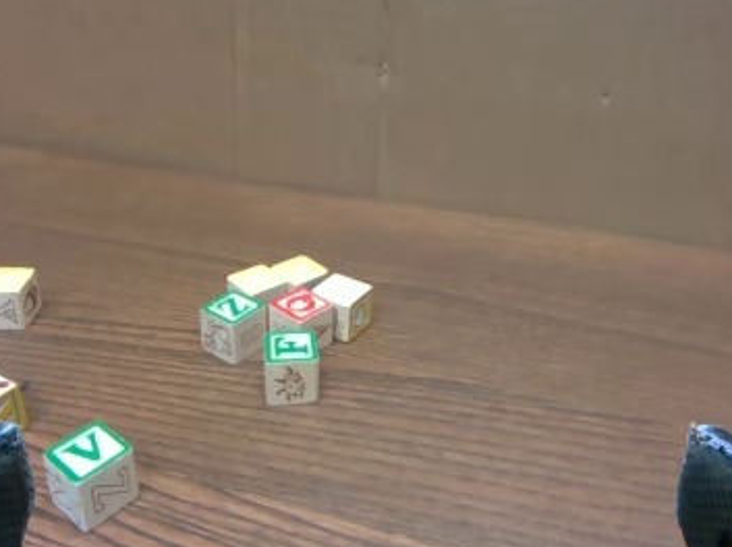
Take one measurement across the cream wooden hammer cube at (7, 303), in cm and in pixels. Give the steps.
Real span ≈ 4.0 cm
Endpoints: (7, 268), (7, 328)
Span in the image = 328 - 268 = 60 px
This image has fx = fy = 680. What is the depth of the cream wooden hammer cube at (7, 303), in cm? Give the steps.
Depth = focal length × real span / span in the image = 680 × 4.0 / 60 = 45.3 cm
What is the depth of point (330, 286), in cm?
45.0
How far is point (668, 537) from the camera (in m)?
0.308
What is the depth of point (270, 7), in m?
0.620
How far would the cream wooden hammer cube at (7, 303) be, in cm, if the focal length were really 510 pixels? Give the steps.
Depth = focal length × real span / span in the image = 510 × 4.0 / 60 = 34.0 cm
